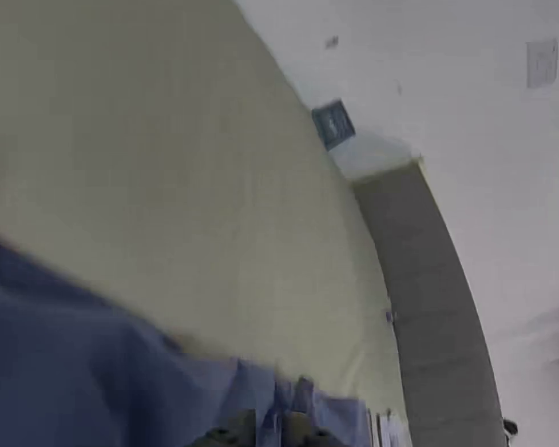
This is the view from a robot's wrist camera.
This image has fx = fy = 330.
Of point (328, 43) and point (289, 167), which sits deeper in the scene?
point (328, 43)
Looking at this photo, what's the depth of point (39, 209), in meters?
0.120
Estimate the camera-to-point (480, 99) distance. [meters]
1.078
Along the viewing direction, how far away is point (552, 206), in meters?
1.569
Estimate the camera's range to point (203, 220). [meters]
0.245
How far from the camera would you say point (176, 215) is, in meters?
0.215
